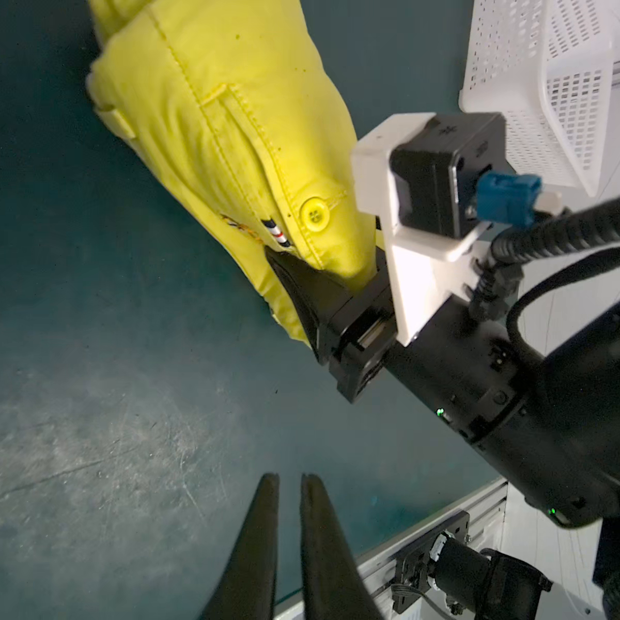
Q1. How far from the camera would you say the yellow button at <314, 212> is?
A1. 17 cm

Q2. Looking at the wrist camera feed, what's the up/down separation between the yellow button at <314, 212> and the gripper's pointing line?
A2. 5 cm up

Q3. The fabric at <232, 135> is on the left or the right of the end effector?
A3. left

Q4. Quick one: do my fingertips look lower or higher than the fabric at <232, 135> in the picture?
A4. lower

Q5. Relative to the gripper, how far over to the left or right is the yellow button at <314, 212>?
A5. 1 cm right

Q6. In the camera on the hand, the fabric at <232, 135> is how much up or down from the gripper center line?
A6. 8 cm up

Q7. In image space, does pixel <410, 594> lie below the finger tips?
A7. yes

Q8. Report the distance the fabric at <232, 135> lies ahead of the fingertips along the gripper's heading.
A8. 11 cm

